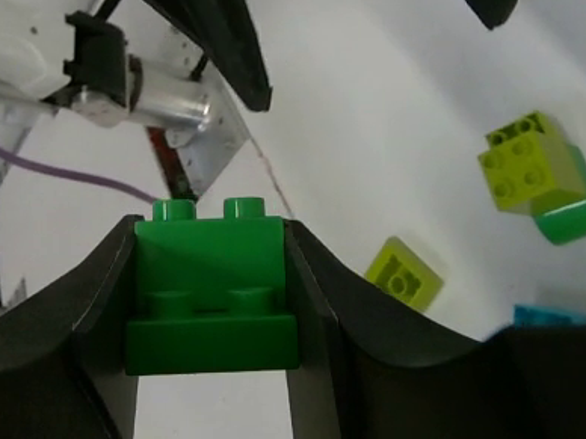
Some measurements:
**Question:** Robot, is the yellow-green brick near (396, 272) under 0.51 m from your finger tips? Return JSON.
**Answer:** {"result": true}

